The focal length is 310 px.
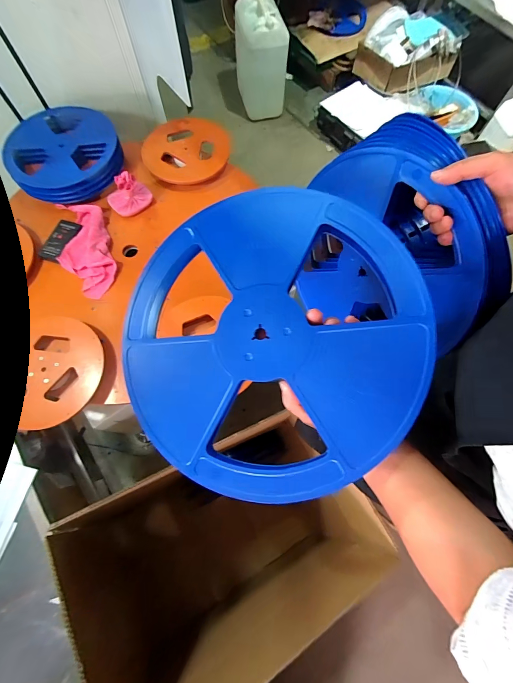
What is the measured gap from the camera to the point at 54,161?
88.2 cm

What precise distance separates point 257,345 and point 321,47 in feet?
6.379

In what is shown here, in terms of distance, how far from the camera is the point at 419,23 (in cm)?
141.2

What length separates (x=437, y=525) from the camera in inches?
10.71

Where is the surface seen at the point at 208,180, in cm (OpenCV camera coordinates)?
(-14.5, -49.1, 93.7)

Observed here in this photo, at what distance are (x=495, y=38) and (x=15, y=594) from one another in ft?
10.398

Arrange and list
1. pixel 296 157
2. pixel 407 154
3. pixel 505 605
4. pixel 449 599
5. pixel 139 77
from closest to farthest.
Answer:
pixel 505 605, pixel 449 599, pixel 407 154, pixel 139 77, pixel 296 157

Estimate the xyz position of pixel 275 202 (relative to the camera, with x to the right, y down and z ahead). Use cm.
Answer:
(2.0, -15.1, 33.7)

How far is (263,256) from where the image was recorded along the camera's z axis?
34.3 centimetres

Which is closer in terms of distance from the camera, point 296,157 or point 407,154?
point 407,154

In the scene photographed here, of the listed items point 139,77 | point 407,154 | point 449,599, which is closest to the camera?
point 449,599

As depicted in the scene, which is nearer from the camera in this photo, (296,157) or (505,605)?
(505,605)

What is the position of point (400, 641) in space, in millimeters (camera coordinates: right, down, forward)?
(464, 969, 997)

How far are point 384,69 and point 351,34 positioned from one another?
0.938ft

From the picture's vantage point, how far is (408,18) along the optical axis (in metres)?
1.399

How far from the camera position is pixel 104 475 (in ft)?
3.633

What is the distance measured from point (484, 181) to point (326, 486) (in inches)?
13.73

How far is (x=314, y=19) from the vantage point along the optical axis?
5.059 ft

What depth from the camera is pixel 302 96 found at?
68.70 inches

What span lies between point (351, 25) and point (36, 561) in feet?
7.953

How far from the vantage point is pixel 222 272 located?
1.136ft

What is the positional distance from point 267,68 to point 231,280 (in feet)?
5.596

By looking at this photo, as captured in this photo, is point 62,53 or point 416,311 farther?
point 62,53
